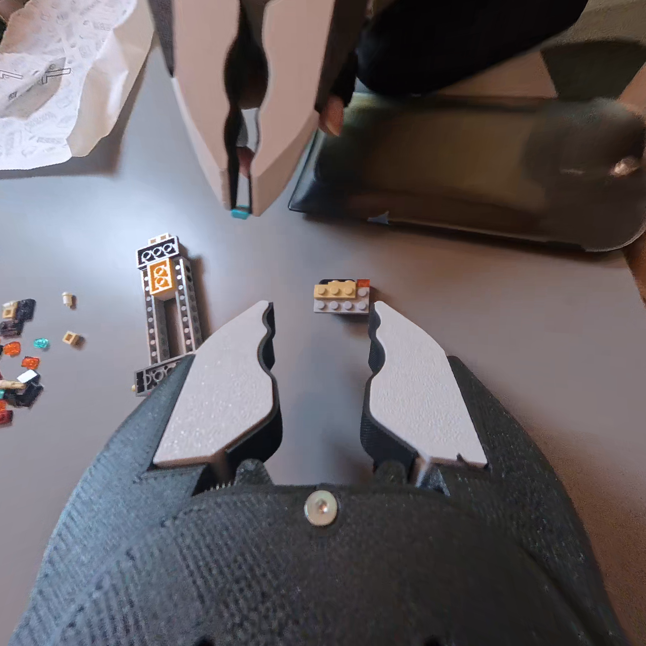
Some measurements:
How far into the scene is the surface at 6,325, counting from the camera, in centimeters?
20.9

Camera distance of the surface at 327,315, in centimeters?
17.5

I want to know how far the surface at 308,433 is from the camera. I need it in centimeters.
15.7

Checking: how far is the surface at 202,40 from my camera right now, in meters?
0.113

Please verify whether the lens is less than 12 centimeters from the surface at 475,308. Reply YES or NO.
NO

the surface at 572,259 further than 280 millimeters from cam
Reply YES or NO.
NO

